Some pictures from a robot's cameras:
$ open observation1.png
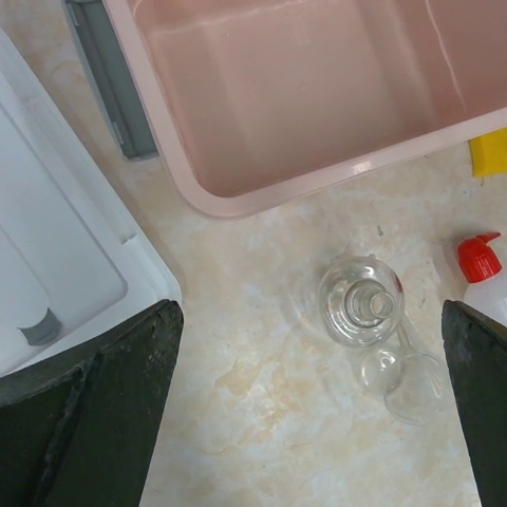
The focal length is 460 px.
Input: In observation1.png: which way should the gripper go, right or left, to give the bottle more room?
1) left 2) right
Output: 1
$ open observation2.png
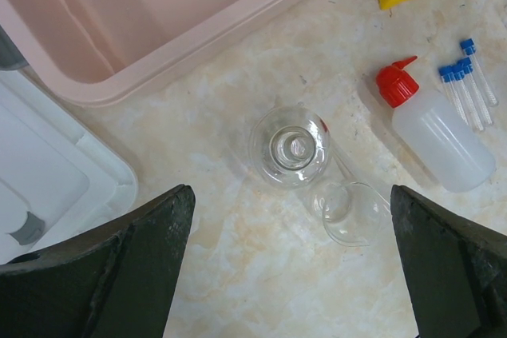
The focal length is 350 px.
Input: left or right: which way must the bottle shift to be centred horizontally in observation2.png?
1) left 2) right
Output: 1
